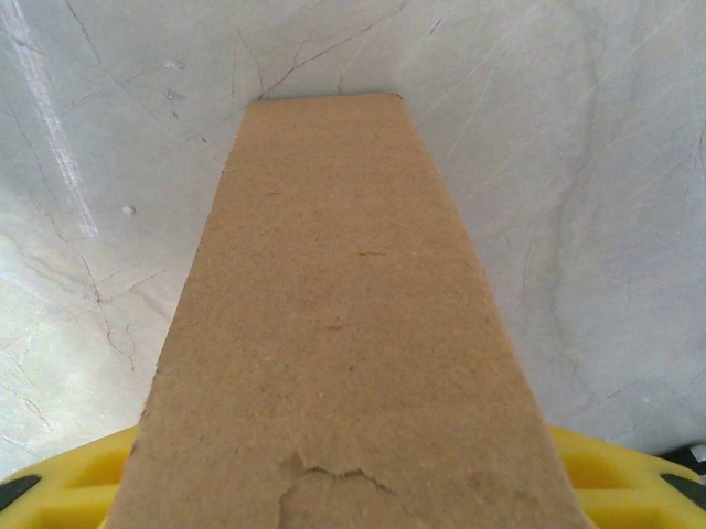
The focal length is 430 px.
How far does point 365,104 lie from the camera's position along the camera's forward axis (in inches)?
5.45

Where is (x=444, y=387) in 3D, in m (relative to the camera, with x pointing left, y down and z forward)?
(-0.014, 0.017, 0.062)

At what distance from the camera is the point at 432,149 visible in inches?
6.34

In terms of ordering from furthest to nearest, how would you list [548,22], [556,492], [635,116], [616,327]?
[616,327] > [635,116] > [548,22] > [556,492]

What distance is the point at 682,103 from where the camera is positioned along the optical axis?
157 millimetres

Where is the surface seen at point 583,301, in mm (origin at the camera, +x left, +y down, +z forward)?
(-122, 18, 222)

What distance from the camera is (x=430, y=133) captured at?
15.7cm

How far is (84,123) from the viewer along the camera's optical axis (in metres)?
0.145

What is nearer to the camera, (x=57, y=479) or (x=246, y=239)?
(x=57, y=479)

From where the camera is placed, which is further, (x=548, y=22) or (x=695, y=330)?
(x=695, y=330)

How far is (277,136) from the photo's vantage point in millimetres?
122

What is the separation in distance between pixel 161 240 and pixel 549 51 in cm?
16.0

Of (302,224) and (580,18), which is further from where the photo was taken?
(580,18)

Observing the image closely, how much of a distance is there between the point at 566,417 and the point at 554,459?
283 mm

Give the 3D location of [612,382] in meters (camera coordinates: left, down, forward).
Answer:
(-0.170, 0.075, 0.274)

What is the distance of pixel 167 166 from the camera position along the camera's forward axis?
0.516ft

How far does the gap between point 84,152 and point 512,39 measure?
0.493 feet

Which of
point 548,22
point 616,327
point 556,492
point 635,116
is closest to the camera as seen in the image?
point 556,492

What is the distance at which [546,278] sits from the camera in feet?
0.686

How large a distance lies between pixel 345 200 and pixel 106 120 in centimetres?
10.0

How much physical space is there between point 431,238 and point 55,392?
0.243 meters

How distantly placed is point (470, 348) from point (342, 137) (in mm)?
75

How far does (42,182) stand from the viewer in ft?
0.515
